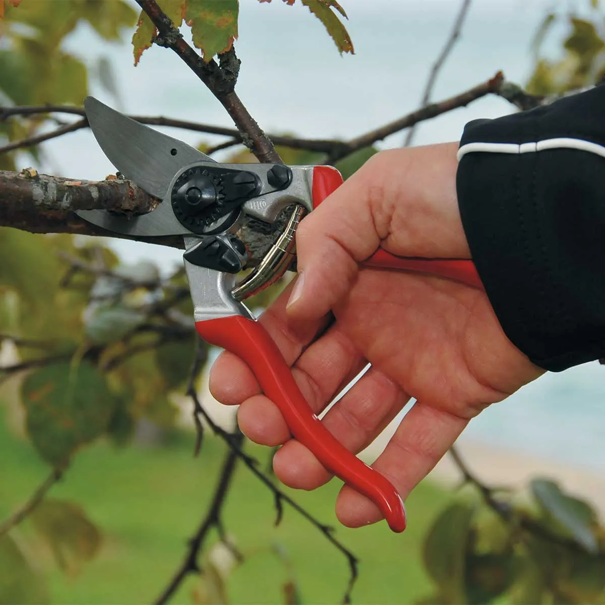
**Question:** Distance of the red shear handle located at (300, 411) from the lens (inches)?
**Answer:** It's about 17.7 in away.

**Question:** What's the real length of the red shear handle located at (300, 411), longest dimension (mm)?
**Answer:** 107 mm, roughly.

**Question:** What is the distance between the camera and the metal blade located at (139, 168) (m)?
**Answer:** 0.451 m or so.

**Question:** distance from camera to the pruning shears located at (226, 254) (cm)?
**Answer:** It's about 45.1 cm away.

